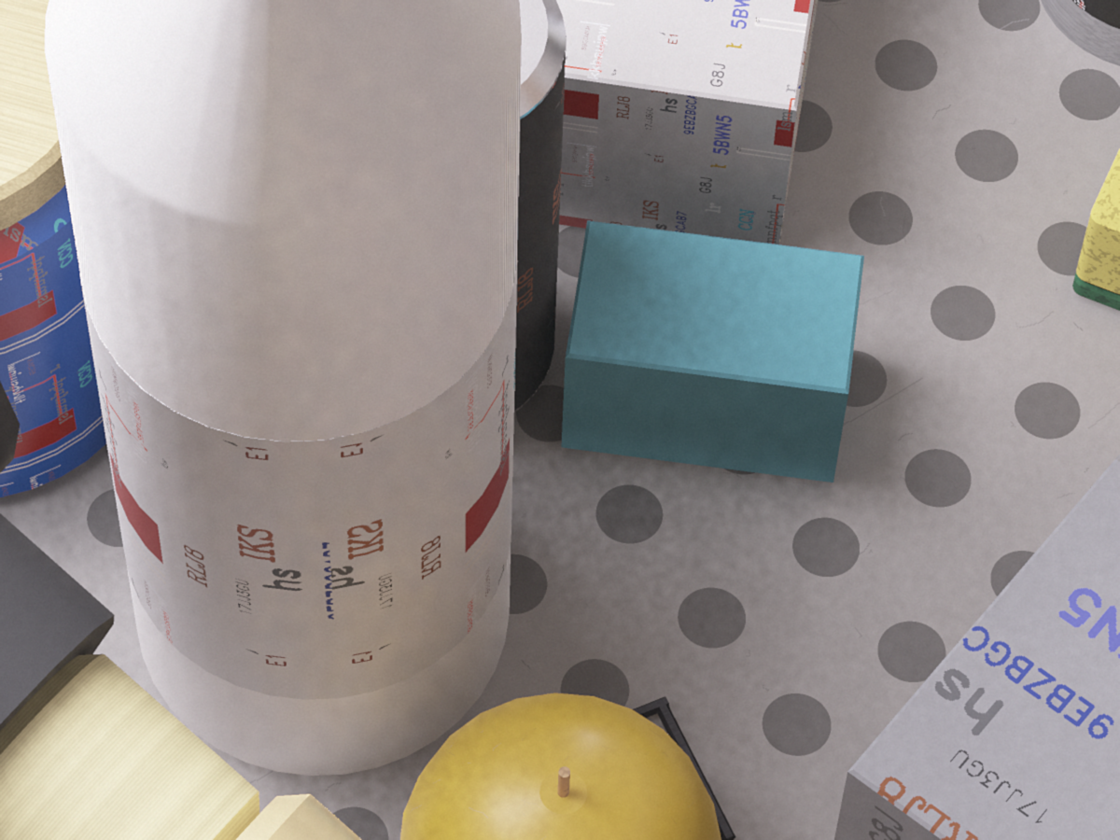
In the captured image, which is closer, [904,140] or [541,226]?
[541,226]

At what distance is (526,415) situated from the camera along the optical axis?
95.2cm

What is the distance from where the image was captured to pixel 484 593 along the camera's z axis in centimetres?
87.2

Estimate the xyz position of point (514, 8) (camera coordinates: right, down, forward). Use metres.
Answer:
(-0.008, -0.076, 0.724)

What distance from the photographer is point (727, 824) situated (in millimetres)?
896

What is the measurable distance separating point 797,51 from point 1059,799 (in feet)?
0.704

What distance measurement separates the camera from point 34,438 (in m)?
0.913

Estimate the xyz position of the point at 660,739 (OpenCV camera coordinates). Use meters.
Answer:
(0.022, 0.069, 0.850)

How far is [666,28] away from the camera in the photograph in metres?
0.931

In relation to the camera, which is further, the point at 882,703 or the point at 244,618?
the point at 882,703

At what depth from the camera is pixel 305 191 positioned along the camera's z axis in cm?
69.8

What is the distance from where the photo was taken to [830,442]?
927 mm

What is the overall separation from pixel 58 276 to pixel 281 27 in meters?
0.199

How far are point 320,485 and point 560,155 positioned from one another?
0.129m

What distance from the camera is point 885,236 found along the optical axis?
3.216 ft

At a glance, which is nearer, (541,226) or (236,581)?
(236,581)
